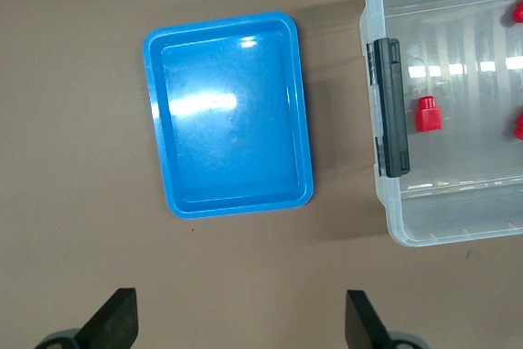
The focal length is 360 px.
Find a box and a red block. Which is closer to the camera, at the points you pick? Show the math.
Box: pixel (465, 223), depth ≈ 52.4 cm
Red block: pixel (426, 114), depth ≈ 58.7 cm
Compare the depths: 52.4 < 58.7
Answer: box
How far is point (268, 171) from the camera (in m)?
0.652
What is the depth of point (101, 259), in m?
0.693
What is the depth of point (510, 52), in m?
0.600
